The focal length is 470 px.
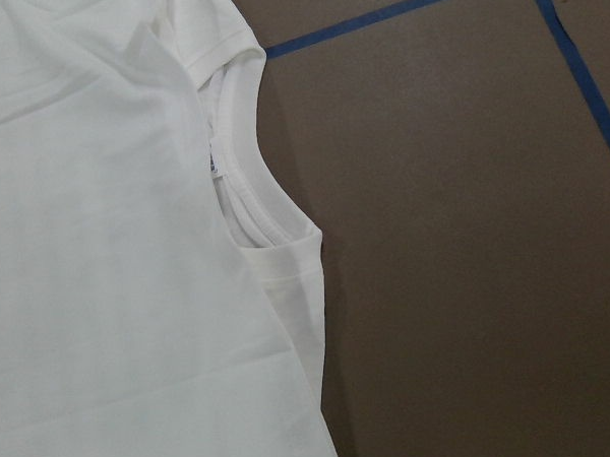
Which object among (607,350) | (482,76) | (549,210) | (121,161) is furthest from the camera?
(121,161)

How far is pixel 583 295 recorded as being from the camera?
25.9 cm

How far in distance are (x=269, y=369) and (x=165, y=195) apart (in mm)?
137

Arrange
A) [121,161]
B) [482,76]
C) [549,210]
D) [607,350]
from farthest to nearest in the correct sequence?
[121,161] > [482,76] > [549,210] > [607,350]

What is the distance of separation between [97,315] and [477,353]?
9.46 inches

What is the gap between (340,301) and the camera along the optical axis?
28.6 cm

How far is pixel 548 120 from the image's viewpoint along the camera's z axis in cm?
28.9

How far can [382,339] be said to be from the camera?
27.4 centimetres

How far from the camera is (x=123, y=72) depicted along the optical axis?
0.365m

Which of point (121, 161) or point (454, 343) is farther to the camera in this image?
point (121, 161)

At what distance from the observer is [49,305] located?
12.74 inches

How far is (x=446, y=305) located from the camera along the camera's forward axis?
273 mm

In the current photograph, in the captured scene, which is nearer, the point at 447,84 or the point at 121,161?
the point at 447,84

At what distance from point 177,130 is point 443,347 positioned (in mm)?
229

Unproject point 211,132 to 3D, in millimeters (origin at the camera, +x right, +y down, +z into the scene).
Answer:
(-65, -68, 332)

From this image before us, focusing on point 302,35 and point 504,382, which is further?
point 302,35

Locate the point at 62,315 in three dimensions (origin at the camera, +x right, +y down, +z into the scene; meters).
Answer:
(-0.164, 0.059, 0.320)

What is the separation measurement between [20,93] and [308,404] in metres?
0.331

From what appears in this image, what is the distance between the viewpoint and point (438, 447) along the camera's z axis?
0.253 metres

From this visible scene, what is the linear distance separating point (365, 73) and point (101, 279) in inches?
9.02

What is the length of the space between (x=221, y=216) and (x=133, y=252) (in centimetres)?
6.6

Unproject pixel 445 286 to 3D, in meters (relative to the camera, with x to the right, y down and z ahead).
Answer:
(0.083, 0.034, 0.275)

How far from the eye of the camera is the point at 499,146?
0.955 feet
